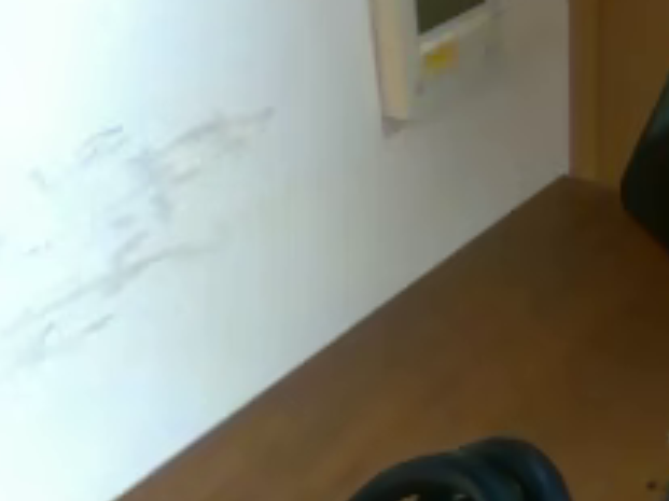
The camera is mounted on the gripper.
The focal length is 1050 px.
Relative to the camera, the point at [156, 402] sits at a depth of 66.3 centimeters.
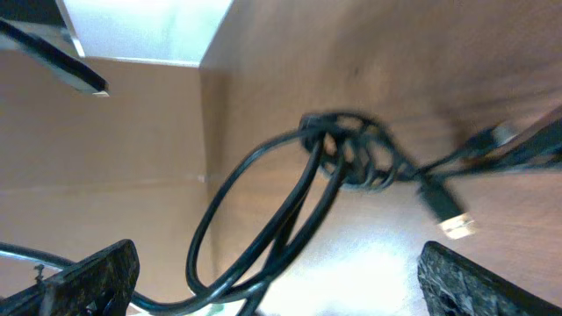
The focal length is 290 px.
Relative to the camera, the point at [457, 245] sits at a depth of 23.2 centimeters.
